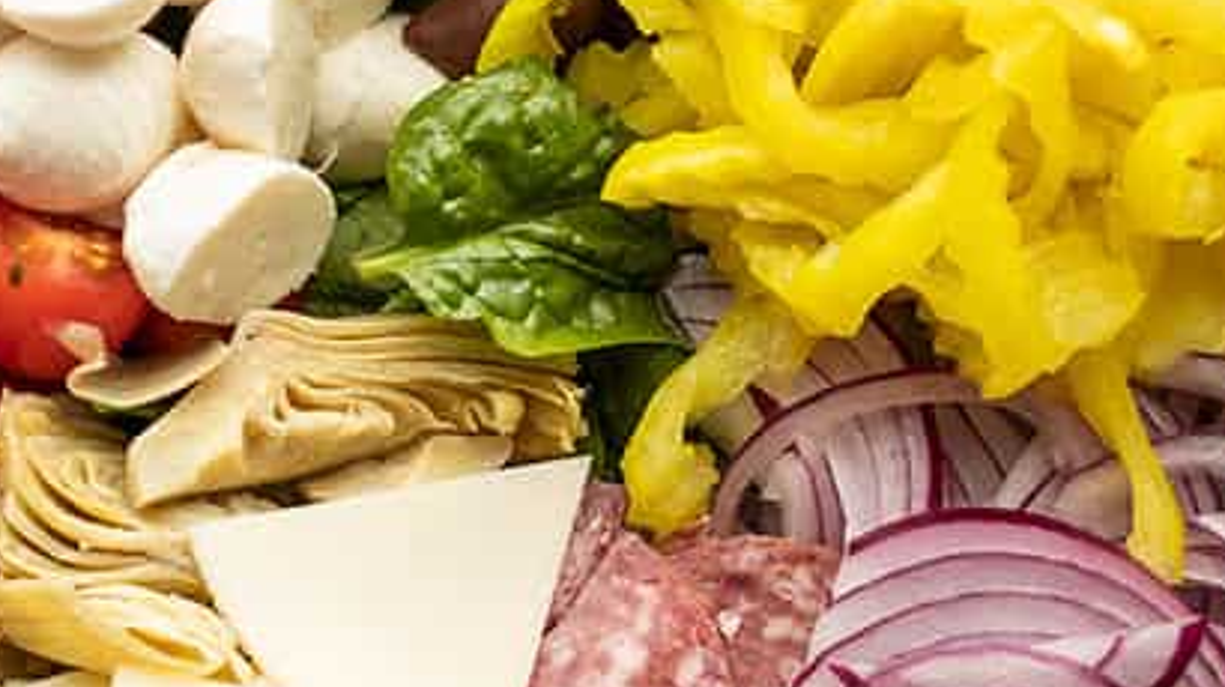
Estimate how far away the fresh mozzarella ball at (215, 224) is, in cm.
35.8
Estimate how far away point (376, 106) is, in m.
0.38
